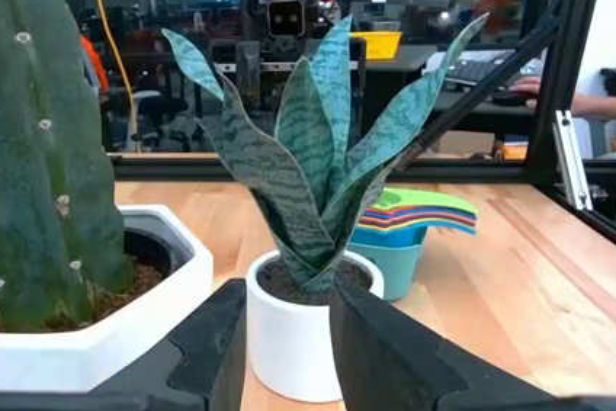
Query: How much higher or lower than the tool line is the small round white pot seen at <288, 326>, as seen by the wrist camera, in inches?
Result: Down: 4.5 in.
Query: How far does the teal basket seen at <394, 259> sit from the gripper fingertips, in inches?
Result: 13.1 in.
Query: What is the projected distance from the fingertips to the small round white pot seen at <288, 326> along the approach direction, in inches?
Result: 6.4 in.
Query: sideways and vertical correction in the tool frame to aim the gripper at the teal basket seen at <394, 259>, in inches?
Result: Right: 4.9 in / down: 4.9 in.
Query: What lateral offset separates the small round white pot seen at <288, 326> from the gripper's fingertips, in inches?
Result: Right: 0.7 in.
